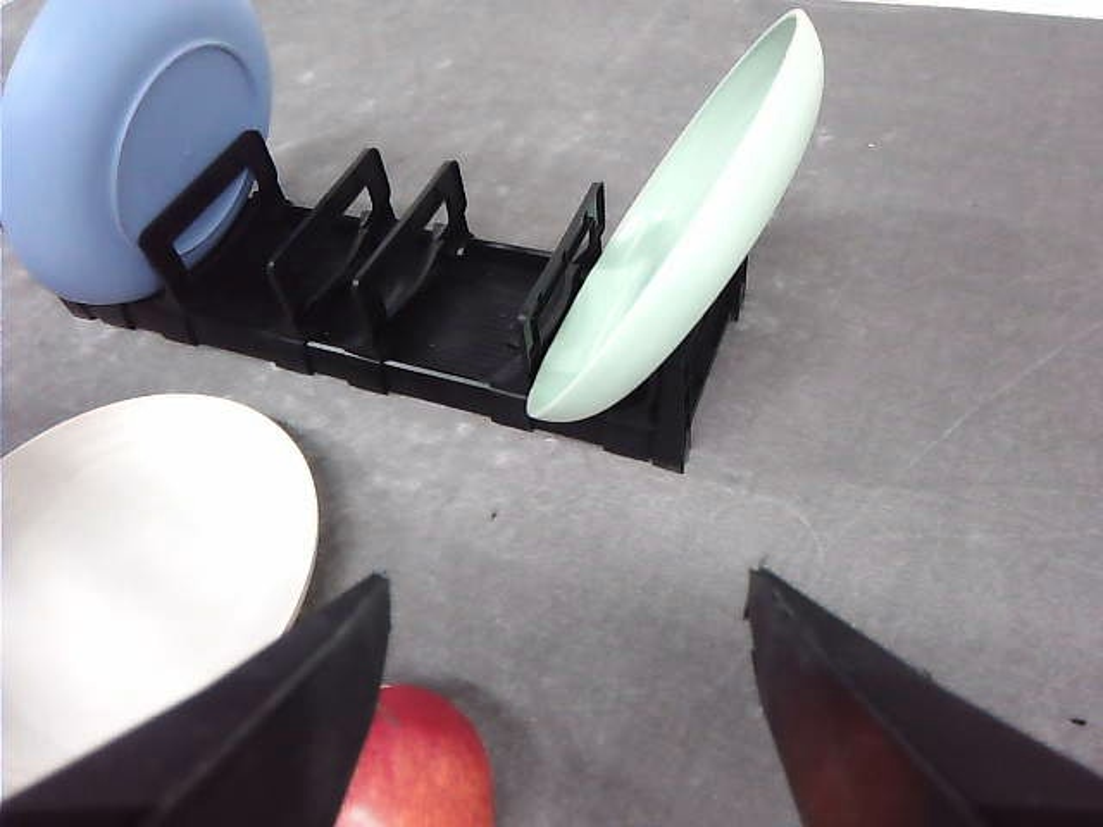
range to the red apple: 24.4 centimeters
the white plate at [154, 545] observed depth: 38.3 centimeters
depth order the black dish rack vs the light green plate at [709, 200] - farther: the black dish rack
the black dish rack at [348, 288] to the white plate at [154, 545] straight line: 17.4 centimeters
